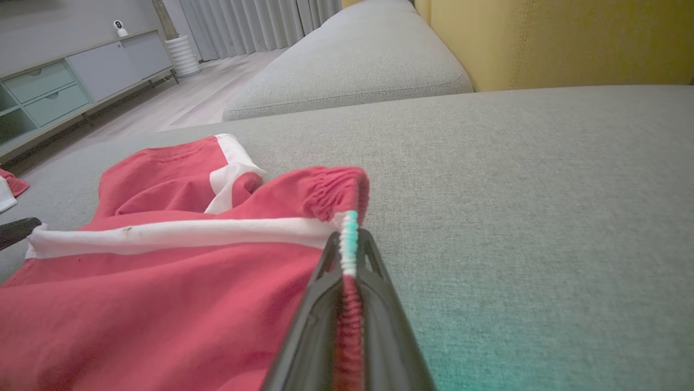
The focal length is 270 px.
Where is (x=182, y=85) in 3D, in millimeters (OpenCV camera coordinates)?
(-1628, -1303, 2600)

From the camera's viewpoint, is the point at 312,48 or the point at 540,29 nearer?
the point at 540,29

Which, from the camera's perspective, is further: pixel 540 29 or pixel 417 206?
pixel 540 29

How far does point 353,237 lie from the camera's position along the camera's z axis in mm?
88

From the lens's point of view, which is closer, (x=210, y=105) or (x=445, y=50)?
(x=445, y=50)

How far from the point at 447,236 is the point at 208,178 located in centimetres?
16.7

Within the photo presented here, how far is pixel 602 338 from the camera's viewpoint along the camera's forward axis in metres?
0.107

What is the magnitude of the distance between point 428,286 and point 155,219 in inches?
5.88

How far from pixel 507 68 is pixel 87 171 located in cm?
63.8

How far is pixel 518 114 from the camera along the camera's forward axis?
0.253 m

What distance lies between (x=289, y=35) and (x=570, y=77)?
3.661 metres

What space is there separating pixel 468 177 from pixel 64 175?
1.592 ft

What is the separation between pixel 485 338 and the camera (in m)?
0.114

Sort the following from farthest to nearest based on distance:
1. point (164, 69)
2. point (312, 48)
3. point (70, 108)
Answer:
point (164, 69) → point (70, 108) → point (312, 48)

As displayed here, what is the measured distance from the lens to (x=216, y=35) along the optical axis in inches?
130.75

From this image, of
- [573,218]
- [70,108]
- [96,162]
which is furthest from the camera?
[70,108]

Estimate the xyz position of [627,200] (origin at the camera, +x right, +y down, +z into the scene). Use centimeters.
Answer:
(16.8, -1.0, 15.3)

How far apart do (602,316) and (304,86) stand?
1.913ft

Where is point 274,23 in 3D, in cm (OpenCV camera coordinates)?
(-88.7, -234.7, 319.1)

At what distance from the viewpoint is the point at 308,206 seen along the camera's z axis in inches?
4.49

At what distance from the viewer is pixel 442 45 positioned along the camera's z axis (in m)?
0.702

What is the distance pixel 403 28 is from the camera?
848mm

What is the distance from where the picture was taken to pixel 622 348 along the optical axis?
0.103m
